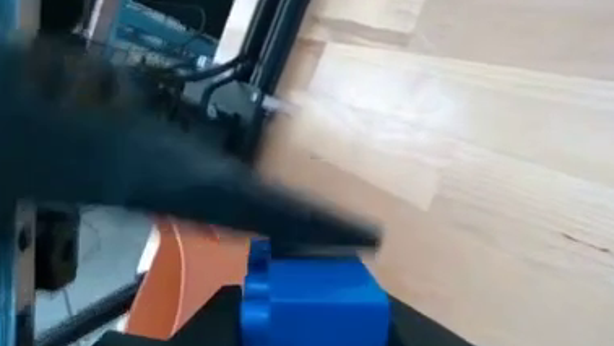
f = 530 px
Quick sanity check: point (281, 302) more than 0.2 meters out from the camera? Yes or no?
No
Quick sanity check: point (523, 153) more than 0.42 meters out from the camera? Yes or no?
No
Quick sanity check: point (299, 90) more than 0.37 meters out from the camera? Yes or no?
Yes
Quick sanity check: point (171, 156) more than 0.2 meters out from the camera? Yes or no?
No
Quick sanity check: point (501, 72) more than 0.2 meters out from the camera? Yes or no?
Yes
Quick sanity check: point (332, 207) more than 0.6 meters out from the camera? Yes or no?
No
